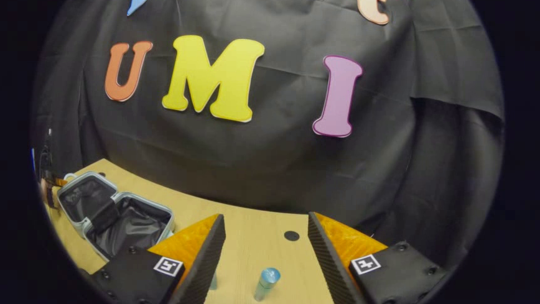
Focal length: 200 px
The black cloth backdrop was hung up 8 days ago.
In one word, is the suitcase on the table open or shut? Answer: Open
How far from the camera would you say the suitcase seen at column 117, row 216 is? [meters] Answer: It's about 0.440 m away.
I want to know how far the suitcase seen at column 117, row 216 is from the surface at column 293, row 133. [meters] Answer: My estimate is 0.677 m.
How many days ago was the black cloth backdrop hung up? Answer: 8 days ago
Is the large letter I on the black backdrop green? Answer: No, the letter I is purple.
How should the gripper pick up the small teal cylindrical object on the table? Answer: Close the jaws gently around its sides and lift it straight up.
